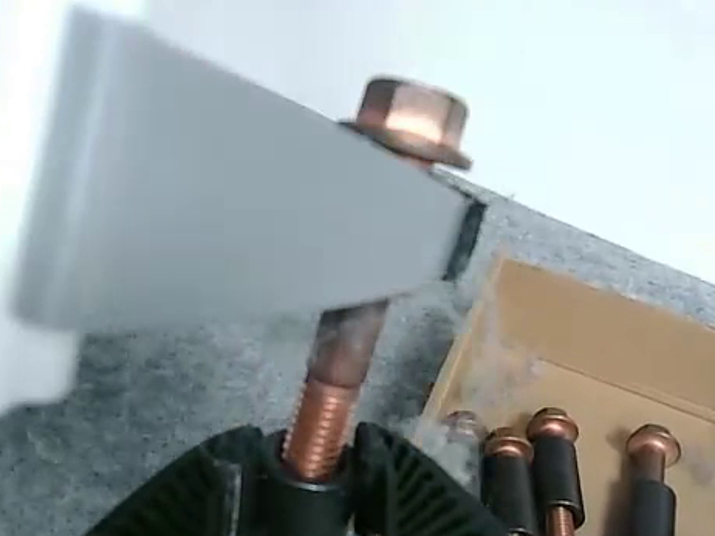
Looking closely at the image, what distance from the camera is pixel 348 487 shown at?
0.369 ft

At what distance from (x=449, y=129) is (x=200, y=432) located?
205 mm

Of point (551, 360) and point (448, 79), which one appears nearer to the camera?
point (551, 360)

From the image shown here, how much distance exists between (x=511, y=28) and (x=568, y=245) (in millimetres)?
147

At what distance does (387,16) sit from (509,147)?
12.9 centimetres

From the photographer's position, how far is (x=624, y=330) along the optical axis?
1.084ft

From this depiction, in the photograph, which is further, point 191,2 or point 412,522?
point 191,2

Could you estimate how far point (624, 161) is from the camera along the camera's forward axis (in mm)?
460

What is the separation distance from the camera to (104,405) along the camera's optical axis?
0.276m

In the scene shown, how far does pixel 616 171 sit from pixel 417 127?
15.69 inches

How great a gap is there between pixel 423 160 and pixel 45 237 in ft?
0.196

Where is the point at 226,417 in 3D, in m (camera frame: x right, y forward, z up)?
(-0.054, 0.283, -0.061)

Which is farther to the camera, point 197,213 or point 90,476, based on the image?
point 90,476

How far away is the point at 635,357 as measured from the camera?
0.335 metres

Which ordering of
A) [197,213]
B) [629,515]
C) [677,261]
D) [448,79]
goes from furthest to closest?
1. [448,79]
2. [677,261]
3. [629,515]
4. [197,213]

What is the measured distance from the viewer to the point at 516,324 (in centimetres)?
34.7

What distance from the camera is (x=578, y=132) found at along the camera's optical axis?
47.0cm

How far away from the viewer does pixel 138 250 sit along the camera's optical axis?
0.062m

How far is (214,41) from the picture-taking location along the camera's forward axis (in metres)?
0.614

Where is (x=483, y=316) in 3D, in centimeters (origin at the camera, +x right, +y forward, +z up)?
(5.7, 31.8, -2.2)

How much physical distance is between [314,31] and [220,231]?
20.37 inches

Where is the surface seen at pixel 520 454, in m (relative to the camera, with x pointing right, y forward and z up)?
(0.065, 0.274, -0.074)

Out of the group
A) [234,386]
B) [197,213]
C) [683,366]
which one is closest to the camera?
[197,213]
